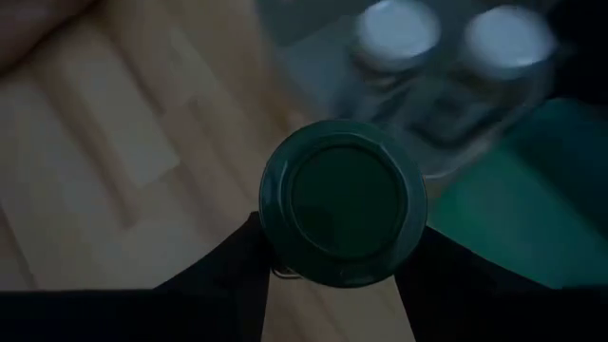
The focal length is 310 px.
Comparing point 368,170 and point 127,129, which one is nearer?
point 368,170

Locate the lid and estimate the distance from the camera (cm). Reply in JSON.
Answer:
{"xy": [344, 201], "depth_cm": 7.8}

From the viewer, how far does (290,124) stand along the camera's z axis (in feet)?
0.919

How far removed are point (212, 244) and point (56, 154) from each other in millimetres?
158

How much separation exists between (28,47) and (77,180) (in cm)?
14.5

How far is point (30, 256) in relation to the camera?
23.3 cm

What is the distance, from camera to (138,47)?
302mm

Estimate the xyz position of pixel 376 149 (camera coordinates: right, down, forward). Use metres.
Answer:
(0.018, -0.006, 0.081)

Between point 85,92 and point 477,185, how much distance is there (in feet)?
1.191

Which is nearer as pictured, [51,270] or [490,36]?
[490,36]

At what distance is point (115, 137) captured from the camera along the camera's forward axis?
26.9 cm

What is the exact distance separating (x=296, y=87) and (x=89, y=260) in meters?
0.223

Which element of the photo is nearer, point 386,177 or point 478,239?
point 386,177

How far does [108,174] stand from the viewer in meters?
0.258

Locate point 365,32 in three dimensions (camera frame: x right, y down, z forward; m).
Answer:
(0.035, -0.083, 0.184)

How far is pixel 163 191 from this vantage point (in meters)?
0.255

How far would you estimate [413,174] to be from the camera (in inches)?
3.28

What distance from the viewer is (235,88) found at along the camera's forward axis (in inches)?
11.43
